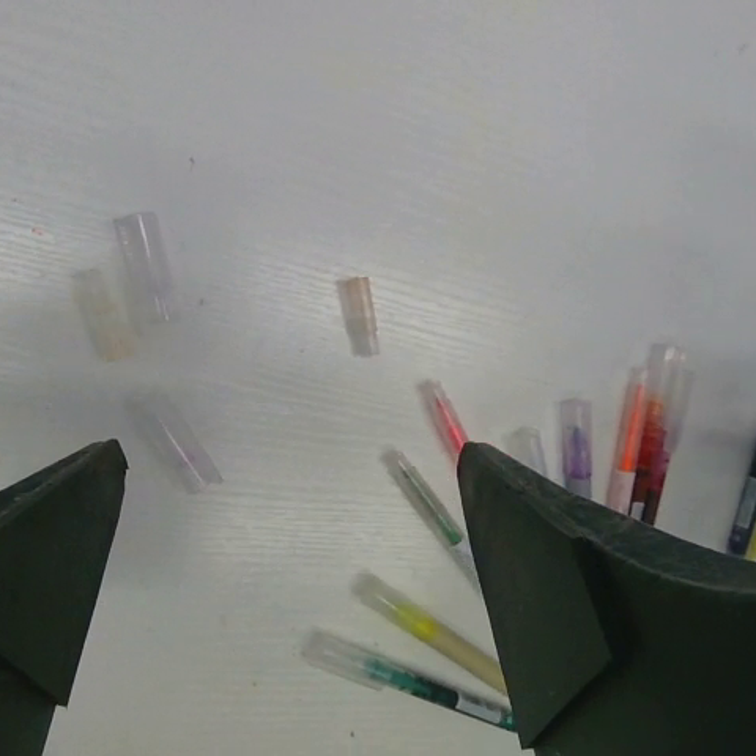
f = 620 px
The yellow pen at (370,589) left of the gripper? No
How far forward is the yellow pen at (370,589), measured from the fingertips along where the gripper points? Approximately 2.2 centimeters
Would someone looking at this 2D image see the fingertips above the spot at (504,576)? Yes
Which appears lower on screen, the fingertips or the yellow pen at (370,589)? The yellow pen at (370,589)
